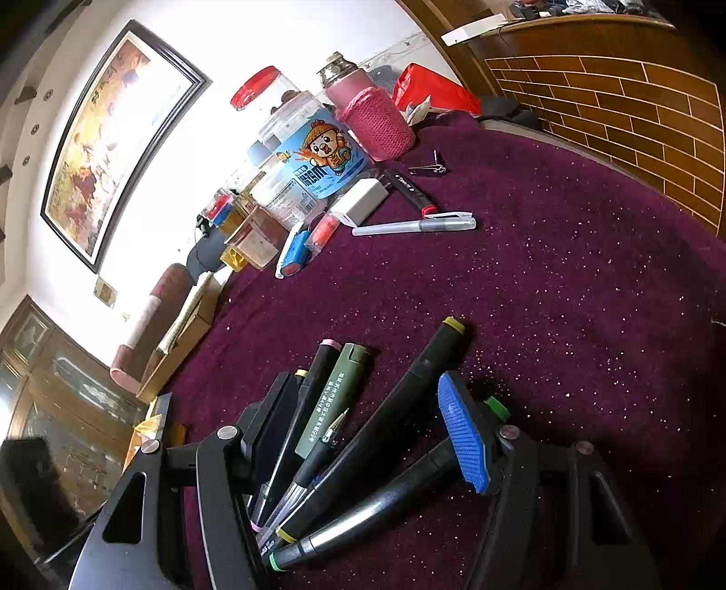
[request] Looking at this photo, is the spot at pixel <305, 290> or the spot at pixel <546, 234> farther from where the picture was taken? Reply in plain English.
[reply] The spot at pixel <305, 290> lies farther out.
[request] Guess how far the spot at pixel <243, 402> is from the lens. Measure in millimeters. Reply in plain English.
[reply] Close to 246 mm.
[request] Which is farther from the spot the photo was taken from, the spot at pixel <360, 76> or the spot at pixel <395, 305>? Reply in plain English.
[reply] The spot at pixel <360, 76> is further away.
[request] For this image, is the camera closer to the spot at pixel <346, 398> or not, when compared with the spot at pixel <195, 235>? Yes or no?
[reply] yes
